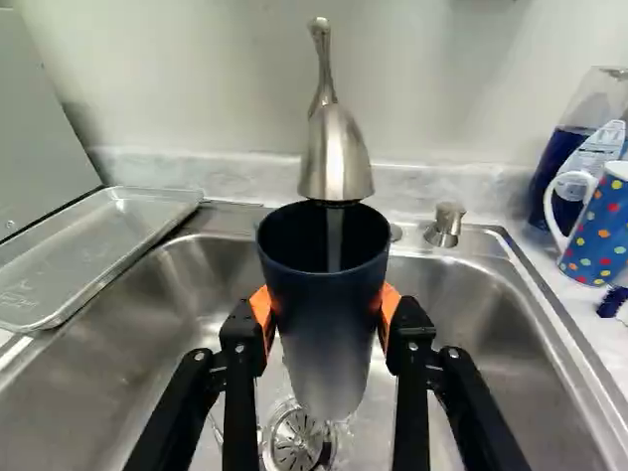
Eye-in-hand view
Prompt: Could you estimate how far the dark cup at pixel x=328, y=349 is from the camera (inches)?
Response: From the lens, the dark cup at pixel x=328, y=349 is about 5.5 in away.

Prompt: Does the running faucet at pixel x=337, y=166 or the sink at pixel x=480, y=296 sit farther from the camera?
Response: From the camera's viewpoint, the farther of the running faucet at pixel x=337, y=166 and the sink at pixel x=480, y=296 is the sink.

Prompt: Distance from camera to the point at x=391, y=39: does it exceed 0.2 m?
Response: yes

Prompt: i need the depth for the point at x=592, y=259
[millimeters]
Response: The distance from the camera to the point at x=592, y=259 is 274 mm.

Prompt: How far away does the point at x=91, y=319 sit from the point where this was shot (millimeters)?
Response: From the viewpoint of this photo, the point at x=91, y=319 is 299 mm away.

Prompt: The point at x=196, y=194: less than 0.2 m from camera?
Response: no

